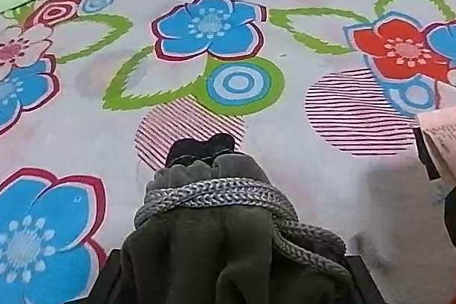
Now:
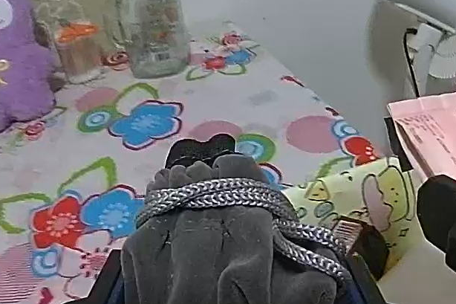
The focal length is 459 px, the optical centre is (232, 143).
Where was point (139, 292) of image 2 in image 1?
on the gripper
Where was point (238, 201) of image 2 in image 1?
moved
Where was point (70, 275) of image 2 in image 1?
out of view
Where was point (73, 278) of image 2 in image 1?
out of view
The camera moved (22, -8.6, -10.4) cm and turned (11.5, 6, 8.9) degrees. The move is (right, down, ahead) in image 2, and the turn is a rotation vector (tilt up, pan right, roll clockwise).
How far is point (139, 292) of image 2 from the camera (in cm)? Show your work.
In image 1: it moves with the camera, so can't triangulate
Depth ≈ 10.1 cm
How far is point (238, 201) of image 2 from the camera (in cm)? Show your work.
In image 1: it moved, so can't triangulate
Depth ≈ 11.5 cm
